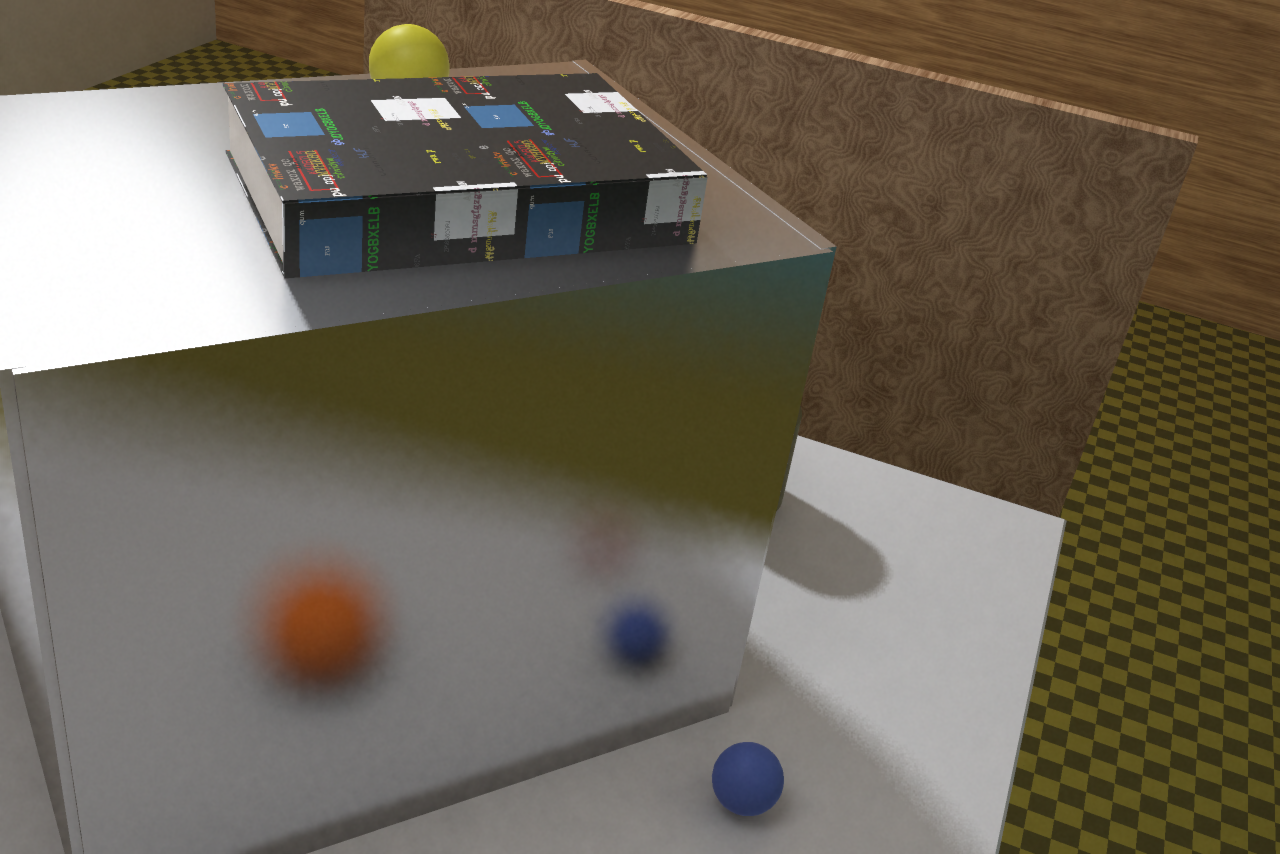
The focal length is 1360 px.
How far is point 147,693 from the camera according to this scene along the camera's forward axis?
1.930 feet

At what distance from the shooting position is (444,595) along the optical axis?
25.45 inches

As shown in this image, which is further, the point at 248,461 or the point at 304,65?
the point at 304,65

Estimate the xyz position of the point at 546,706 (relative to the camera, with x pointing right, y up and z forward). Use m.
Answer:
(-0.050, -0.150, 0.730)

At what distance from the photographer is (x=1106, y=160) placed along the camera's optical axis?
3.654 feet

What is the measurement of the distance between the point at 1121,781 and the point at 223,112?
5.982ft

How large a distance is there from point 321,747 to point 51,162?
0.992 feet

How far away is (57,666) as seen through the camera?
55.7 centimetres

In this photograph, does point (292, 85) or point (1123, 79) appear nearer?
point (292, 85)

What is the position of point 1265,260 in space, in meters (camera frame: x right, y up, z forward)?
(1.548, 0.412, 3.366)

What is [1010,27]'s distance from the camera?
10.957ft

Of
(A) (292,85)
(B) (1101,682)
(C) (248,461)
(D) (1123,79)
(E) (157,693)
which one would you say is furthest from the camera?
(D) (1123,79)

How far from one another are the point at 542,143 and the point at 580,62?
0.735 ft

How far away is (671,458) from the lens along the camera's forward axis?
67.4cm

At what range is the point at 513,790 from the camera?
74.9 centimetres

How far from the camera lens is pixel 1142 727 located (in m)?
2.191

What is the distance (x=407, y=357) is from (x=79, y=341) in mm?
126
